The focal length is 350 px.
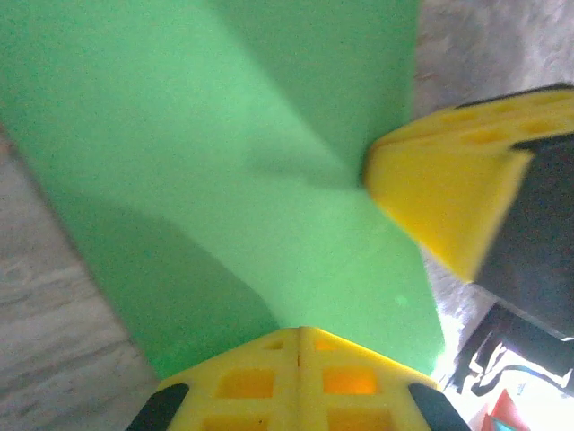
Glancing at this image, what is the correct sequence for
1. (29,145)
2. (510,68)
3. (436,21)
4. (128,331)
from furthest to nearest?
(510,68) > (436,21) > (128,331) > (29,145)

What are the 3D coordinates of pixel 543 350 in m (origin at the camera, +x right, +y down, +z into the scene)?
(0.240, 0.128, 0.331)

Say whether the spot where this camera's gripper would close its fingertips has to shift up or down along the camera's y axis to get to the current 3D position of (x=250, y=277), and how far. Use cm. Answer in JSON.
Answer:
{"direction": "up", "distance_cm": 2.0}

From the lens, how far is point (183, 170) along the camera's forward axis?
65mm

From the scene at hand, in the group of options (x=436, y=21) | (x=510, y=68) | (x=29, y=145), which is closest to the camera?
(x=29, y=145)

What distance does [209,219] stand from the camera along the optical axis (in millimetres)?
73

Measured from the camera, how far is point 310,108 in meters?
0.082

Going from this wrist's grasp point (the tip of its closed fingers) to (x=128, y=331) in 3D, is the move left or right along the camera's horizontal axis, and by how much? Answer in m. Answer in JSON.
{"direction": "left", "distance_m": 0.033}

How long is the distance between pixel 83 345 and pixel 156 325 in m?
0.013

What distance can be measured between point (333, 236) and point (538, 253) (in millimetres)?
51

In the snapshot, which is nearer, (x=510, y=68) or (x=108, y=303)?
(x=108, y=303)

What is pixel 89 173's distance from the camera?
5.4 centimetres

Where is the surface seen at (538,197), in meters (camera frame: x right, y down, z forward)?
(0.053, -0.004, 0.074)

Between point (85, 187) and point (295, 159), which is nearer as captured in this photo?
point (85, 187)

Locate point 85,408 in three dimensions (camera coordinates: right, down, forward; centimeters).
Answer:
(-4.0, 3.7, 6.7)

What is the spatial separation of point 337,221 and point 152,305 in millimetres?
57

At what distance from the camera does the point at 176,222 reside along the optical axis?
67mm

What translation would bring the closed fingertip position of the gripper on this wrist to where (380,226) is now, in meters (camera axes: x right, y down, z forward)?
(0.030, -0.031, 0.032)

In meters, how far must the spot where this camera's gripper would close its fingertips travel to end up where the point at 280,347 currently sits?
0.015

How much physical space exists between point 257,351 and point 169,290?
0.076ft

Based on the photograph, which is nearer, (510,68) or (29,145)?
(29,145)

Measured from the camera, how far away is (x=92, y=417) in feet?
0.226

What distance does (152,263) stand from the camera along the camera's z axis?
67mm

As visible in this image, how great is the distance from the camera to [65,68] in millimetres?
47

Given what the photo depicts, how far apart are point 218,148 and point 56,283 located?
3.6cm

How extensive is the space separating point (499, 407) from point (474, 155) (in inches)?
31.23

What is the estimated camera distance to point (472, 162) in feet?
0.255
